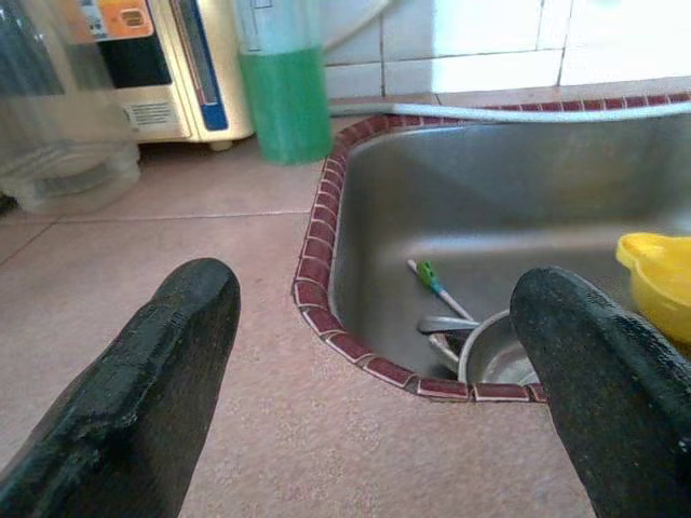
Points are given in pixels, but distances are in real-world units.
As the crow flies, pixel (217,255) to pixel (229,439) is 119 mm.
Pixel (367,149) appears at a camera distance of 398 mm.
Pixel (217,255) has a depth from the camera of 242 mm.
When pixel (229,439) and pixel (542,76) are compared by distance to the camera, the closer is pixel (229,439).
Looking at pixel (463,48) and pixel (7,251), the one further back is pixel (463,48).
The photo places pixel (213,488) at a depth of 134 mm.
